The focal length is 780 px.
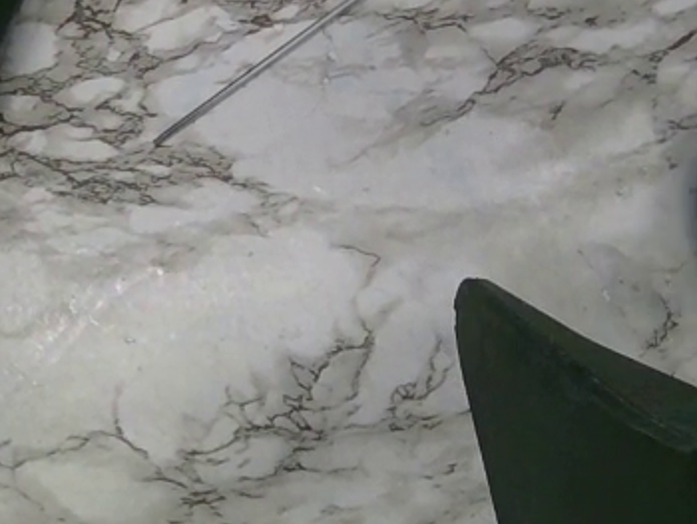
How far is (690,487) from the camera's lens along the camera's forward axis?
7.6 cm

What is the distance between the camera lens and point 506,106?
0.286 m

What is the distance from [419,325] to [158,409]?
0.096 m

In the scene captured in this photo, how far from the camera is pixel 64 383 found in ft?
0.903

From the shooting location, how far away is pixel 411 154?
28.4 cm

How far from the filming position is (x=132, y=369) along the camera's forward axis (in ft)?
0.906

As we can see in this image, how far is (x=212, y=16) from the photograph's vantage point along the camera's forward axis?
286mm

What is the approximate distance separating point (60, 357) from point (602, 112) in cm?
21.4

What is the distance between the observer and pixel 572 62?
11.33 inches

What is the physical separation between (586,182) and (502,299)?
0.166 metres

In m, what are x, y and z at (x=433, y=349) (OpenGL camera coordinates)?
(0.029, -0.030, -0.280)

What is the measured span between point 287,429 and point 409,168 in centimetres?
10.2

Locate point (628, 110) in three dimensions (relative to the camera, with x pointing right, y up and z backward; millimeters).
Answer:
(99, 54, -287)

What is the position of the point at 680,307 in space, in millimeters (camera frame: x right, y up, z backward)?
(113, -15, -283)

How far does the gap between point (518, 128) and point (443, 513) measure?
0.446ft

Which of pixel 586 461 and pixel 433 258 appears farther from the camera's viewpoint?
pixel 433 258

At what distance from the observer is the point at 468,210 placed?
0.930ft

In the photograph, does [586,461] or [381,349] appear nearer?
[586,461]

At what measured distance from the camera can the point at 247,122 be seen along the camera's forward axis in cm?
28.3

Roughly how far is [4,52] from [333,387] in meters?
0.177
